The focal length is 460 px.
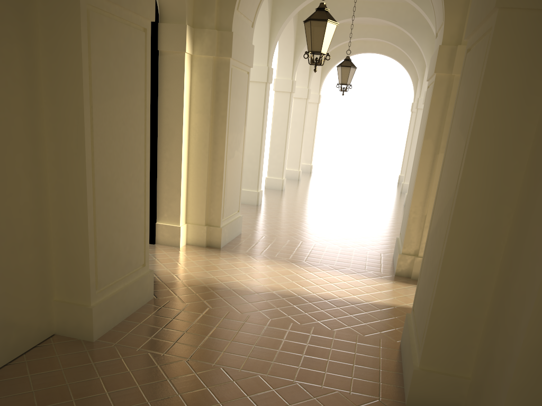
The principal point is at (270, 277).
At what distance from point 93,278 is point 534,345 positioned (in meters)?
4.33

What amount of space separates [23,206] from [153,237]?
4655mm

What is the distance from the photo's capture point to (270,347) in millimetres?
5595

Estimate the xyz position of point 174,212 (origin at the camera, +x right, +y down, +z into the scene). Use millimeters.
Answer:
(-1889, -1261, 9112)

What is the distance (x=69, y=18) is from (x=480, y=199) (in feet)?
13.4

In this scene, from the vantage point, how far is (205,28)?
8.25 metres

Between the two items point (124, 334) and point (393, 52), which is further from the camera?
point (393, 52)

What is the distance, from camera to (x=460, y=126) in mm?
4418

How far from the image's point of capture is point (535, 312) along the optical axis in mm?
3206

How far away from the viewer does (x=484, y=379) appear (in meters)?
4.02

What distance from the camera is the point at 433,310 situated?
14.4 feet

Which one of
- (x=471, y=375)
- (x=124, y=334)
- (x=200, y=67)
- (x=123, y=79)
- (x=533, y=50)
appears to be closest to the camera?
(x=533, y=50)

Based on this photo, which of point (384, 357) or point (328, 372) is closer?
point (328, 372)

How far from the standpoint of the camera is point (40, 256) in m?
4.95

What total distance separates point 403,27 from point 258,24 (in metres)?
5.69

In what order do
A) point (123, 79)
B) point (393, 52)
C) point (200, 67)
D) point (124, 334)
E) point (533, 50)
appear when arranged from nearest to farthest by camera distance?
point (533, 50), point (123, 79), point (124, 334), point (200, 67), point (393, 52)

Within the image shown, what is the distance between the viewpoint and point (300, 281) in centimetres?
800

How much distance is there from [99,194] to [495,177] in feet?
12.9

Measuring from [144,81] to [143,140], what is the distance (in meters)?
0.70

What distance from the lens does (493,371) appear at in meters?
3.82

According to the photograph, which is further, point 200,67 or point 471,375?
point 200,67

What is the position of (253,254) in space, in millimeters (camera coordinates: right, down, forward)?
(-357, -460, 9326)

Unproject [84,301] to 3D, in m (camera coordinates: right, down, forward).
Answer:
(-2.11, 0.27, 5.24)
